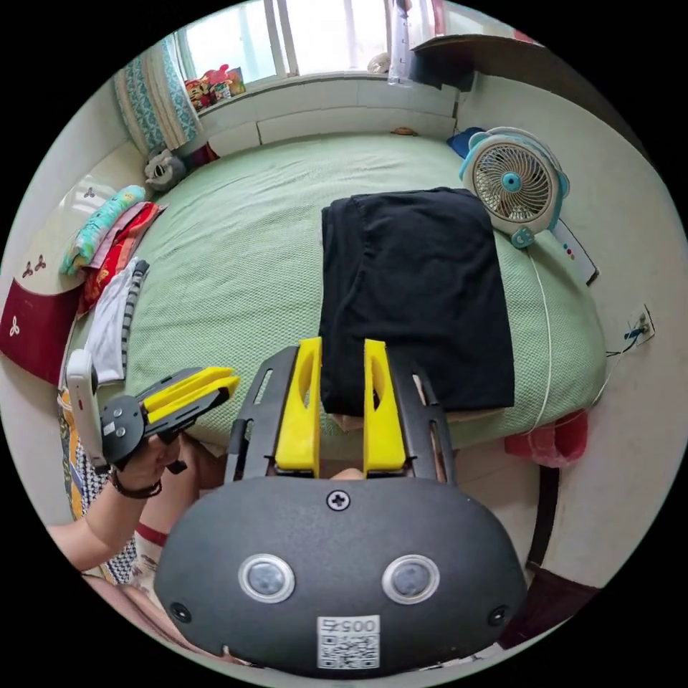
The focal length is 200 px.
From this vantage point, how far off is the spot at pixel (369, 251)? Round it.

around 22 cm

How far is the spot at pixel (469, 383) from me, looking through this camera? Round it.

around 19 cm

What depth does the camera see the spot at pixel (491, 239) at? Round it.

around 22 cm

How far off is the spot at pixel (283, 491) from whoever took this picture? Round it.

around 5 cm

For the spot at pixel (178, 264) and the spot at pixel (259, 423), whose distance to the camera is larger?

the spot at pixel (178, 264)

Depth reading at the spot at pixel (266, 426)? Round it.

around 7 cm

